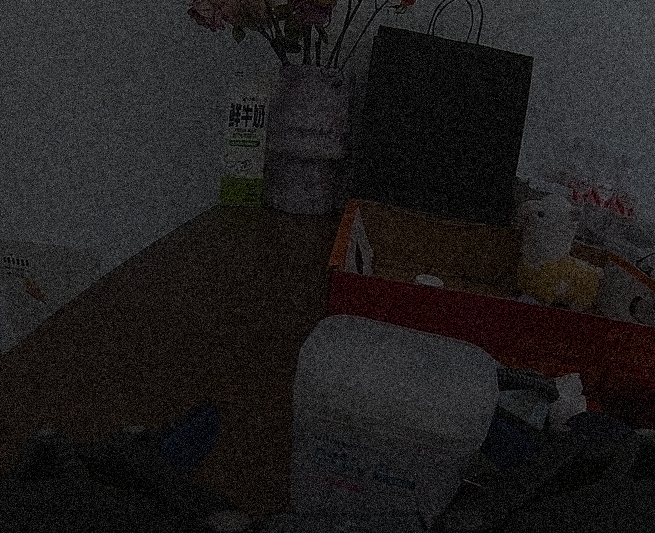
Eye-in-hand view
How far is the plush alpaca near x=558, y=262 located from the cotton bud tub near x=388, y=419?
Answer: 0.357 m
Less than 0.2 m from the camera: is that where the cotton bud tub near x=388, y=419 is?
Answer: Yes
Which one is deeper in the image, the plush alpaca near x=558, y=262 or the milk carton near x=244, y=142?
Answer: The milk carton
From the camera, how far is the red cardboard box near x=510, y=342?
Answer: 0.218 m
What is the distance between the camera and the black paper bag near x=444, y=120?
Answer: 0.571 m
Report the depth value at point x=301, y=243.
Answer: 0.502 m
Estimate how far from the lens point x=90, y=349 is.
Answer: 0.241 m
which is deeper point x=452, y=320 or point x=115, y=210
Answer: Point x=115, y=210
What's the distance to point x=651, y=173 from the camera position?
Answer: 0.630 m
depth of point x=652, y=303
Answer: 0.308 m
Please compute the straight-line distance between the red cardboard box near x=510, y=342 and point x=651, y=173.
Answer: 0.758 m
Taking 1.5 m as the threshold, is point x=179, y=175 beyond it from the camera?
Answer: No
